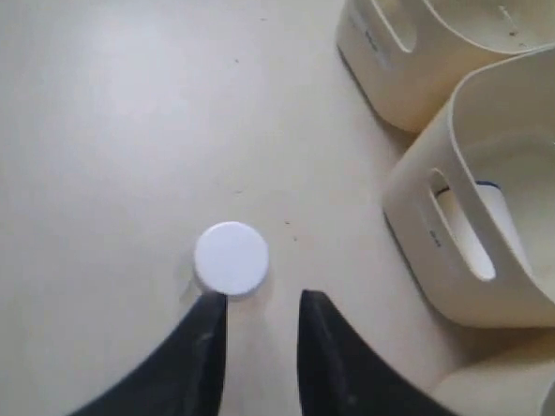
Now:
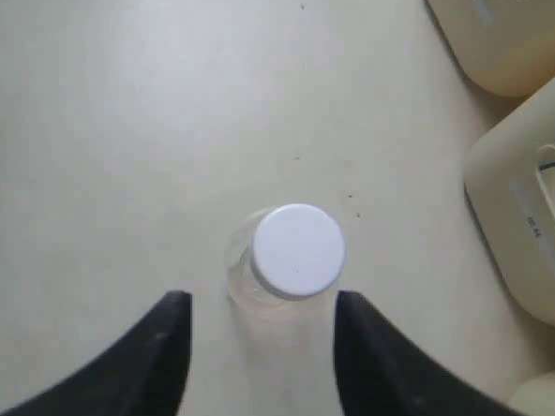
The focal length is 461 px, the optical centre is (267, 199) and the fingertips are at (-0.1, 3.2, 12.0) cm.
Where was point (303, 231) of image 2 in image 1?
[234, 243]
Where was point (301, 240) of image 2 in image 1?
[233, 251]
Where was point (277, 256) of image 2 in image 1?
[213, 265]
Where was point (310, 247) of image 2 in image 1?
[241, 257]
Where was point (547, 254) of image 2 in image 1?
[448, 260]
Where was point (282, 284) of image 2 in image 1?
[220, 288]
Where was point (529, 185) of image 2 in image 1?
[427, 204]
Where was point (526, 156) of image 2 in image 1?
[421, 179]
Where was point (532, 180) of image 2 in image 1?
[428, 200]
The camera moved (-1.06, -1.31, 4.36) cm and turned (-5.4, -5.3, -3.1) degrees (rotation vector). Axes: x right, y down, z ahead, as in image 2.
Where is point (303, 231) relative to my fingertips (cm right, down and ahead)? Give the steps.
In image 1: (234, 243)
Lens distortion: small
With the camera's turn undone = (234, 243) rotated by (5.4, 5.3, 3.1) degrees = (276, 199)
Disparity in y = 199 - 231 = -32 px
Pixels from centre = 199 - 199 = 0 px
Depth = (focal length * move down - pixels from centre * move ahead) / disparity = (461 * (-1.31) - 0 * 4.36) / (-32) = (-603.91 - 0) / (-32) = -603.91 / (-32) = 18.9 cm
Right of the camera = (x - centre x) * depth / focal length = (303 - 267) * 18.9 / 461 = 1.5 cm
Down from the camera = (y - centre y) * depth / focal length = (231 - 199) * 18.9 / 461 = 1.3 cm
Offset = (right, down, depth) - fingertips = (1.5, 1.3, 18.9) - (-0.1, 3.2, 12.0) = (1.6, -1.9, 6.9) cm
Is that point where the fingertips would close? no
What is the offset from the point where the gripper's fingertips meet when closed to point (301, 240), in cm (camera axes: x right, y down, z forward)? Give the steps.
In image 1: (233, 251)
Lens distortion: small
With the camera's turn undone = (233, 251) rotated by (5.4, 5.3, 3.1) degrees = (274, 206)
Disparity in y = 206 - 240 = -34 px
Pixels from centre = 206 - 199 = 7 px
Depth = (focal length * move down - pixels from centre * move ahead) / disparity = (461 * (-1.31) - 7 * 4.36) / (-34) = (-603.91 - 30.52) / (-34) = -634.43 / (-34) = 18.7 cm
Right of the camera = (x - centre x) * depth / focal length = (301 - 267) * 18.7 / 461 = 1.4 cm
Down from the camera = (y - centre y) * depth / focal length = (240 - 199) * 18.7 / 461 = 1.7 cm
Offset = (right, down, depth) - fingertips = (1.4, 1.7, 18.7) - (-0.1, 3.2, 12.0) = (1.5, -1.5, 6.7) cm
Is that point where the fingertips would close? no
